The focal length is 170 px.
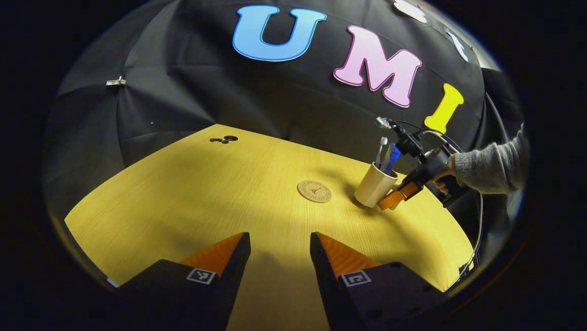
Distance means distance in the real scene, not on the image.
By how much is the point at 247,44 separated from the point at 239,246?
63.3 cm

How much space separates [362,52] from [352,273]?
670 millimetres

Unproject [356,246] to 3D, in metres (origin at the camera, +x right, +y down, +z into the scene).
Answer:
(0.131, 0.186, 0.277)

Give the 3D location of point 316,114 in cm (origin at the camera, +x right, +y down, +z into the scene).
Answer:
(9.0, -22.2, 59.3)

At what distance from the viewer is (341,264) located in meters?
0.092

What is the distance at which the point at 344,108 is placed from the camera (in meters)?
0.565

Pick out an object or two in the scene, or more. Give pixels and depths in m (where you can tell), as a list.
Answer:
- beige cup [373,186]: 0.374 m
- grey sleeve [492,164]
- round cork coaster [314,191]: 0.417 m
- toothpaste tube [393,159]: 0.353 m

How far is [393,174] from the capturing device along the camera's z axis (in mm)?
385

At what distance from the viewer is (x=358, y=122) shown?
1.954ft

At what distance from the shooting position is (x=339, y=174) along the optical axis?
55.1 centimetres

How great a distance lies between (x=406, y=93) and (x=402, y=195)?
0.484 m

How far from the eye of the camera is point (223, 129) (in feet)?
2.051

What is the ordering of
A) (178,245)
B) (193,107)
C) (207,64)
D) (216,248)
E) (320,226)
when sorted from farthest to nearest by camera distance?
(193,107)
(207,64)
(320,226)
(178,245)
(216,248)

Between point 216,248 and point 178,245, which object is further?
point 178,245

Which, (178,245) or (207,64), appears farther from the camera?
(207,64)

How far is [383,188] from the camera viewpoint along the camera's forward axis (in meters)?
0.361

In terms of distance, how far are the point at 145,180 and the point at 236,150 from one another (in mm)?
306

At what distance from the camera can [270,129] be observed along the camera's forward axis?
0.646 m
